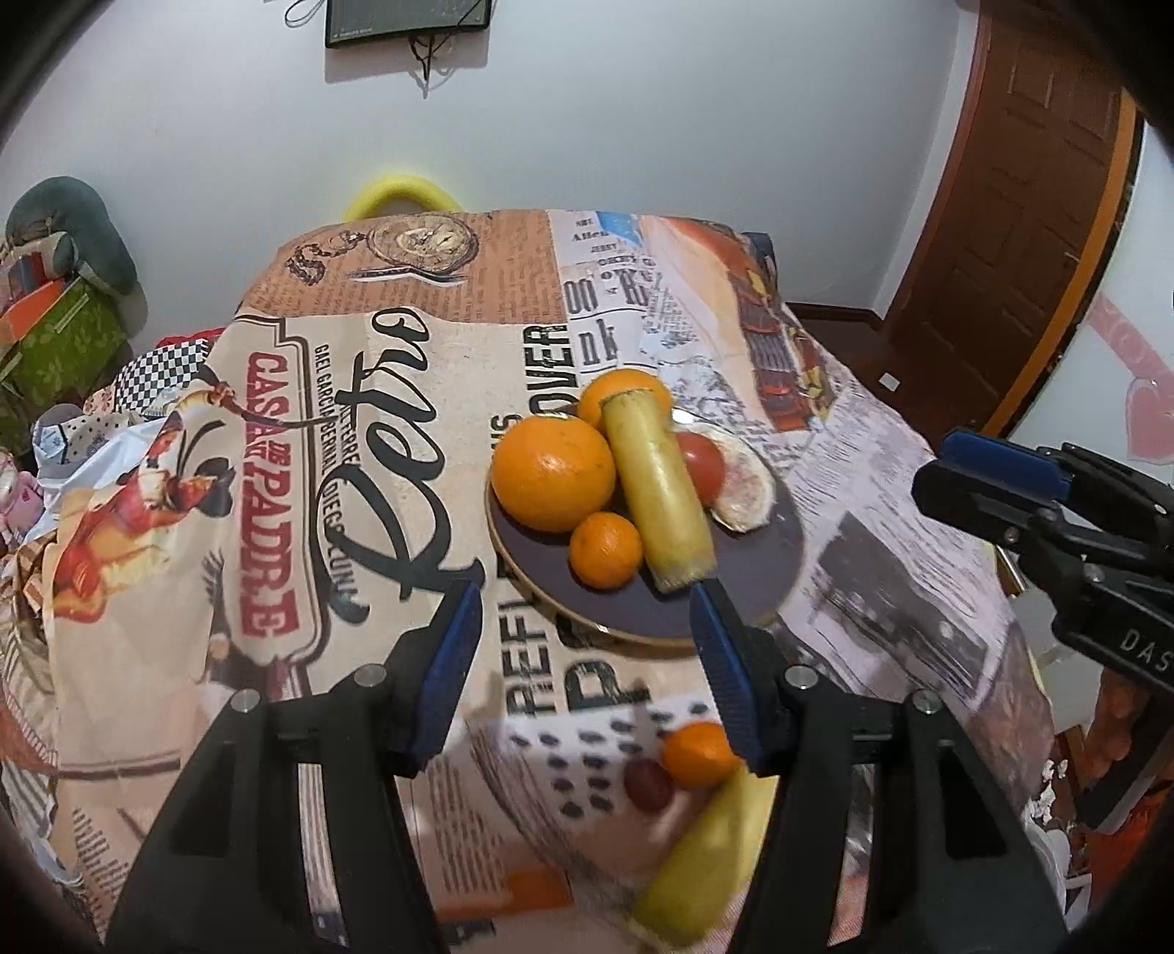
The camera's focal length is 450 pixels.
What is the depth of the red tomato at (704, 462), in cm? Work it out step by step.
Actual size ≈ 4.2 cm
Edges: (693, 432), (717, 496)
Size in the image = √((717 - 693)² + (496 - 432)²) = 68 px
Distance from the camera = focal length · actual size / size in the image = 450 · 4.2 / 68 = 27.8 cm
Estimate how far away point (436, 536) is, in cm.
24.3
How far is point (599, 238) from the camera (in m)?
0.490
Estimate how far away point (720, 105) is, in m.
0.981
